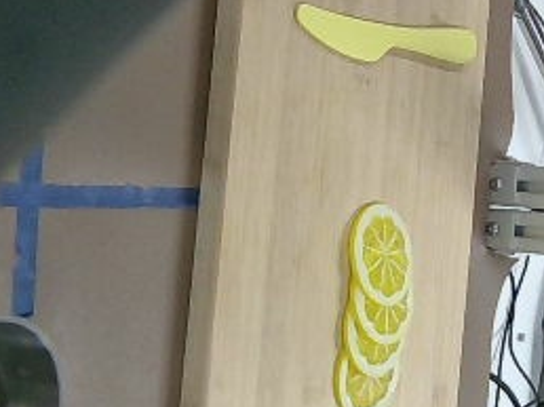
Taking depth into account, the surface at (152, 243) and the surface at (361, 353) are 5.9 inches apart.
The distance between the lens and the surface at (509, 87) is 27.8 inches.
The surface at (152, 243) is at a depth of 18.4 inches.
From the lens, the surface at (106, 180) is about 17.5 inches away.
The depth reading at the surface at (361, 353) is 21.7 inches.
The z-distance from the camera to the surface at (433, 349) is 24.5 inches.
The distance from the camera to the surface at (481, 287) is 27.0 inches.
